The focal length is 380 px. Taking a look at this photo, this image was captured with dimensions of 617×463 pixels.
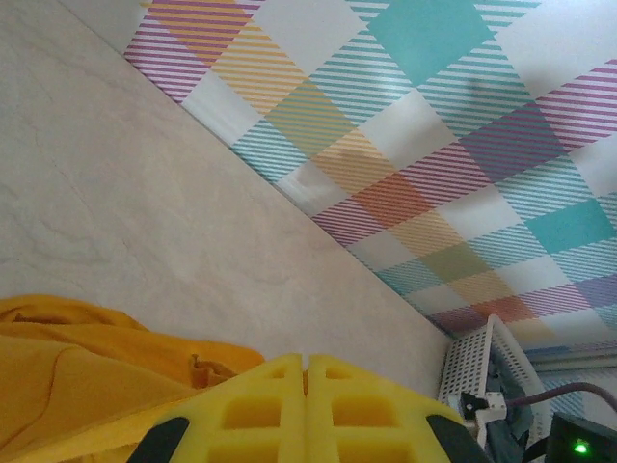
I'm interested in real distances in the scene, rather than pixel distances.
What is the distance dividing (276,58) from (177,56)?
126 mm

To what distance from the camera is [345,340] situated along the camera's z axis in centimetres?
57.8

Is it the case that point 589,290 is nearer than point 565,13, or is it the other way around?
point 565,13

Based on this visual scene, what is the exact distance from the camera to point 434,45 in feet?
1.25

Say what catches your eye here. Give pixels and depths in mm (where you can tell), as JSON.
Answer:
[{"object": "orange t-shirt", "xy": [67, 358]}, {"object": "plaid wall", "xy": [434, 145], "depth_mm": 472}]

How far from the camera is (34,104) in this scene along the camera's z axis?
383 mm

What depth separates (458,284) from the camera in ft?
2.24

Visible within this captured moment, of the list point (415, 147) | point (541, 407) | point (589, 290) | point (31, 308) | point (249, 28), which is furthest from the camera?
point (541, 407)

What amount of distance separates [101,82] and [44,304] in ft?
0.87

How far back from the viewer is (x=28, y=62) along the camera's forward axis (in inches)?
15.47

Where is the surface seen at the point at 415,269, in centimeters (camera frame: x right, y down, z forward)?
(20.1, 6.6, 67.8)

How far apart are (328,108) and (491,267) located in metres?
0.39

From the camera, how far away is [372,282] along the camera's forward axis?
0.67m

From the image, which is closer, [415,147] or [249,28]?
[249,28]

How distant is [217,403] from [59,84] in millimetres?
463

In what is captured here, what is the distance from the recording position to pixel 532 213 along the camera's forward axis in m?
0.52

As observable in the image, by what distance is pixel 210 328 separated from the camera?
1.428 feet

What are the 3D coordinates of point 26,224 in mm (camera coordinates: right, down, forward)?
(-255, -8, 345)
